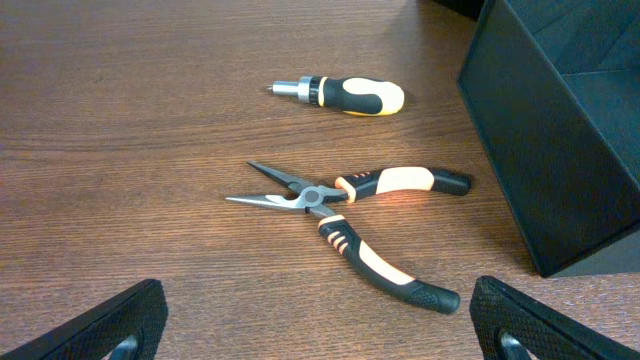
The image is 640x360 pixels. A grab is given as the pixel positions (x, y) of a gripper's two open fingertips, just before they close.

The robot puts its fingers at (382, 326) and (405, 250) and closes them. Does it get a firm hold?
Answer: Yes

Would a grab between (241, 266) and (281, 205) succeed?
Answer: No

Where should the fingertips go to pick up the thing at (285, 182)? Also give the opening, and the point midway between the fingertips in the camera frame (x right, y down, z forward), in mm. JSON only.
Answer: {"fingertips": [[312, 254], [378, 243]], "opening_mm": 43, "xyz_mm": [15, 43, 207]}

